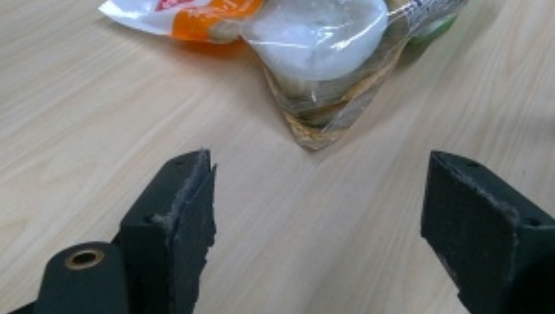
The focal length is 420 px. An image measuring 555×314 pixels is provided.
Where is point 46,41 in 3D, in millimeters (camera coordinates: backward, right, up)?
(-287, -159, 80)

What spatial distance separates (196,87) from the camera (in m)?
0.261

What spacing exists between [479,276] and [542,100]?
0.764 feet

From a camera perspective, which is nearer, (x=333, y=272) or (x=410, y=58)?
(x=333, y=272)

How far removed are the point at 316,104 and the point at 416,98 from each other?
7.4 cm

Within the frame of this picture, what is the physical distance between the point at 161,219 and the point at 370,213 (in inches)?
5.87

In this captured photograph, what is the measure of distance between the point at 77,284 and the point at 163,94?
8.09 inches

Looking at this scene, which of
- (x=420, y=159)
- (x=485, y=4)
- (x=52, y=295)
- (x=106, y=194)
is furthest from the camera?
(x=485, y=4)

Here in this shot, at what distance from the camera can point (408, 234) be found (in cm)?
19.7

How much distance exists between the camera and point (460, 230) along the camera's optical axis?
0.088m

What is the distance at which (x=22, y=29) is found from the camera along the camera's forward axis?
0.296 meters

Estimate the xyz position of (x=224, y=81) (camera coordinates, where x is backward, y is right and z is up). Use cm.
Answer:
(-26.5, -3.3, 4.8)

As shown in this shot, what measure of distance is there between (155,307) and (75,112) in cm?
20.2

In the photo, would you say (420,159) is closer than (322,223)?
No

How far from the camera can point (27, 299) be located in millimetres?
172

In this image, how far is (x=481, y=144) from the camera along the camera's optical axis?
0.237 m

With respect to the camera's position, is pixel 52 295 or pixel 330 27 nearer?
pixel 52 295

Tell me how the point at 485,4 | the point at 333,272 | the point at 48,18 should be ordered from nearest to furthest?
the point at 333,272 < the point at 48,18 < the point at 485,4

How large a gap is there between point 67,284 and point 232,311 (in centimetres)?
11.9

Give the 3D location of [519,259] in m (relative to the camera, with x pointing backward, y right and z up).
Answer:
(-0.071, 0.042, -0.018)

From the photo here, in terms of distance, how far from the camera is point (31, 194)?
8.08 inches

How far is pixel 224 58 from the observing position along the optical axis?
28.1cm

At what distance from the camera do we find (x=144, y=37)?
0.294m
